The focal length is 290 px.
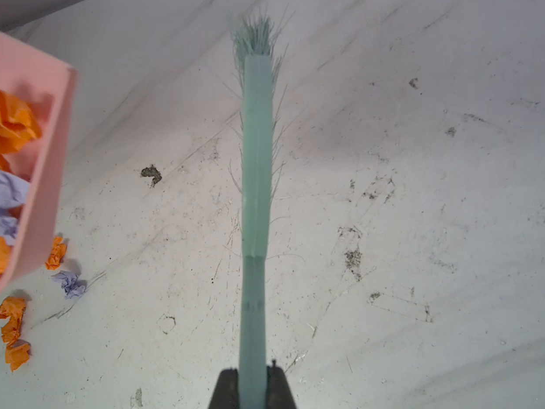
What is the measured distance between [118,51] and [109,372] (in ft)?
1.31

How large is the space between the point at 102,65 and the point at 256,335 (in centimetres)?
46.1

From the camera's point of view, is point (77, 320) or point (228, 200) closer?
point (228, 200)

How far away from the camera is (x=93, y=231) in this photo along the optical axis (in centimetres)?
37.1

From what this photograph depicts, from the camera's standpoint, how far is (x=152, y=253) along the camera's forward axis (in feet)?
1.13

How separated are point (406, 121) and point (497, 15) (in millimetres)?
116

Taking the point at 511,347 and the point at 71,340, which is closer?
the point at 511,347

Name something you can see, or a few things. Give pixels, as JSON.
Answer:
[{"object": "green brush", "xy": [257, 143]}]

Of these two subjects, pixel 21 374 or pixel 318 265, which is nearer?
pixel 318 265

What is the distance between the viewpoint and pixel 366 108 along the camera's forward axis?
1.010ft

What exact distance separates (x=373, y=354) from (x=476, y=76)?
0.25 meters

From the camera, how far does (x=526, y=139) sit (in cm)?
27.1

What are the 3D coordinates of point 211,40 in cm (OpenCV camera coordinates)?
(-7.7, -19.1, 36.8)

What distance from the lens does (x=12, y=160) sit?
0.542 ft

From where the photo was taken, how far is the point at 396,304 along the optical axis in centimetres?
27.3

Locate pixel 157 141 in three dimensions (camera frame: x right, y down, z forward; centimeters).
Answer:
(-14.7, -7.4, 36.6)

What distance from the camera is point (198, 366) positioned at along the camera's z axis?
308 millimetres

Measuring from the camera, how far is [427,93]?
11.66 inches
